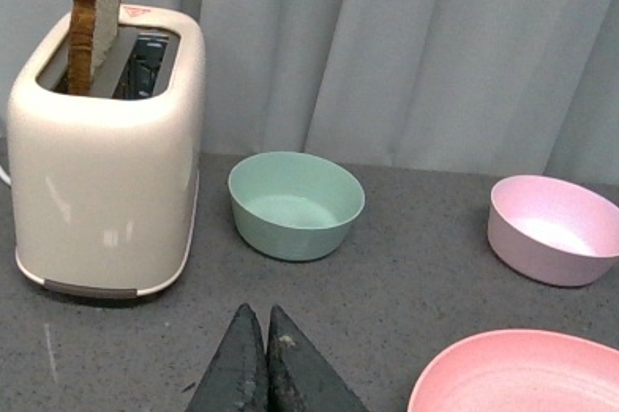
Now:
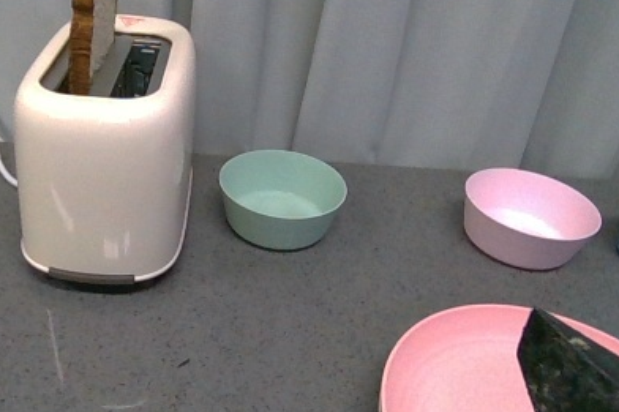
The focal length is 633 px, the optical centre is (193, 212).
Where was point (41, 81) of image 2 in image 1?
[38, 78]
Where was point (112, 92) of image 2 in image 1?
[115, 91]
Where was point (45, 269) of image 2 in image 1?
[40, 280]
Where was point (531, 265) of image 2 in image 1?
[560, 282]
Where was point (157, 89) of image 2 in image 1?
[164, 89]
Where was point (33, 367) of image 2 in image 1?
[26, 389]
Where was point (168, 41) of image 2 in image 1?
[176, 35]
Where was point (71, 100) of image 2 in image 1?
[71, 101]
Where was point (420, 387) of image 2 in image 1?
out of view
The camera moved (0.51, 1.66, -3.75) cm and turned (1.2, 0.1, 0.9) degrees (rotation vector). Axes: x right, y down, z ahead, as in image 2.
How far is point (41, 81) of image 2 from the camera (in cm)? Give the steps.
Match in image 1: (38, 78)
Lens distortion: small
Corrected for the turn = (38, 78) rotated by (-1.2, -0.1, -0.9) degrees = (36, 94)
Parallax in y = 94 - 81 = 13 px
Pixels from centre = 94 - 212 = -118 px
Depth = (focal length * move down - pixels from centre * move ahead) / parallax = (633 * 1.66 - (-118) * (-3.75)) / 13 = (1050.78 - 442.5) / 13 = 608.28 / 13 = 46.8 cm
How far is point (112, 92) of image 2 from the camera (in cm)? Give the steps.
Match in image 1: (115, 91)
Lens distortion: small
Corrected for the turn = (115, 91) rotated by (-1.2, -0.1, -0.9) degrees = (112, 106)
Parallax in y = 106 - 92 = 14 px
Pixels from centre = 106 - 212 = -106 px
Depth = (focal length * move down - pixels from centre * move ahead) / parallax = (633 * 1.66 - (-106) * (-3.75)) / 14 = (1050.78 - 397.5) / 14 = 653.28 / 14 = 46.7 cm
